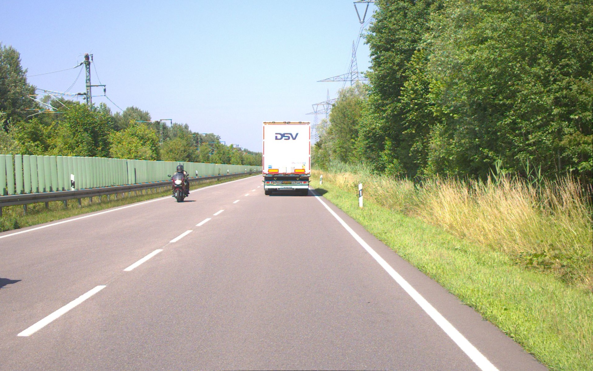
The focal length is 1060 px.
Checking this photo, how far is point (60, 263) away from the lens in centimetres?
1670

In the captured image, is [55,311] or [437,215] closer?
[55,311]

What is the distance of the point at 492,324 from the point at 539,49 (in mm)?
16873

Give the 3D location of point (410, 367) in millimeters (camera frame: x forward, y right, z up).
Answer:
(8221, 897, -1429)

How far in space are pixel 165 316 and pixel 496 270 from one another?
19.9 feet

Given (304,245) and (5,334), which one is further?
(304,245)

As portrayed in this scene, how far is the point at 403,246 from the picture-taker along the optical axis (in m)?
19.6

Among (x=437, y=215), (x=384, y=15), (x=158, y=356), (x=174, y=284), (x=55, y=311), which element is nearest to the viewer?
(x=158, y=356)

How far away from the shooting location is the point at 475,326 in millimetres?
10366

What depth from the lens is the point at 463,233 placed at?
23710mm

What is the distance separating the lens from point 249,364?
8243 millimetres

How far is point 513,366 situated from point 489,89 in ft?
68.1

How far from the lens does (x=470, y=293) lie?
12330 millimetres

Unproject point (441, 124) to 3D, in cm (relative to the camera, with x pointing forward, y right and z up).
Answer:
(4237, 590, 228)

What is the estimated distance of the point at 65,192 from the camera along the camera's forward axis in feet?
115

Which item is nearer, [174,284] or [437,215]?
[174,284]

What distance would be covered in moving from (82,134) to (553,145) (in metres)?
32.2

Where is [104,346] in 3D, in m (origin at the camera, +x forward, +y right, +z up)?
(9.08, -1.63, -1.40)

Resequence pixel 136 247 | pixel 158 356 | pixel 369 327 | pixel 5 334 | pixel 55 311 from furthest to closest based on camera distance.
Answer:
pixel 136 247, pixel 55 311, pixel 369 327, pixel 5 334, pixel 158 356

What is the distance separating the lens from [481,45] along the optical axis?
32.0 metres

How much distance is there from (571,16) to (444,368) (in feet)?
63.1

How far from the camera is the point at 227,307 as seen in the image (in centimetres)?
1152

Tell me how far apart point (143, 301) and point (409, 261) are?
6.47 metres
